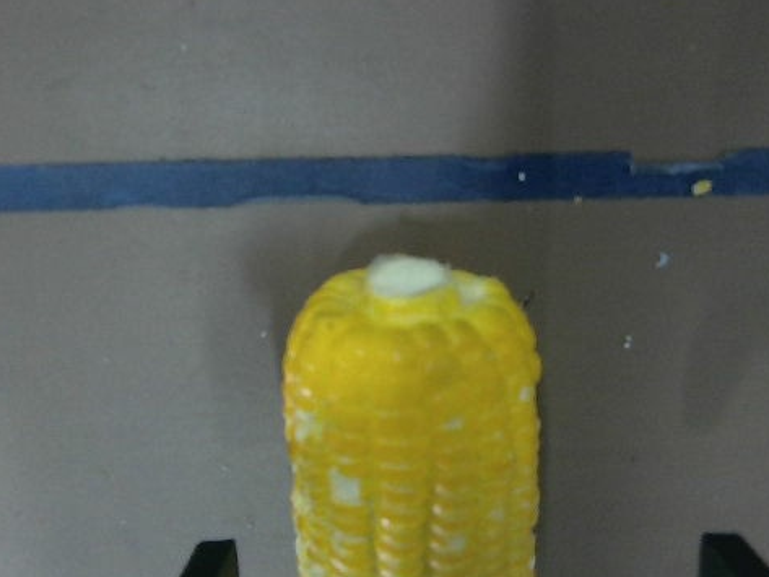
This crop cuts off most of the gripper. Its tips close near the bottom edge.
Up or down, and how much, to bring the fingers in line with the corn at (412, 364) in the wrist camera picture? Answer in cm. Leave out the unit. Positive means up.
Answer:
4.8
depth of the corn
Answer in cm. Leave out the unit.
Answer:
12.4
Before grasping the corn, does the gripper need to go left? Yes or no?
Answer:
yes
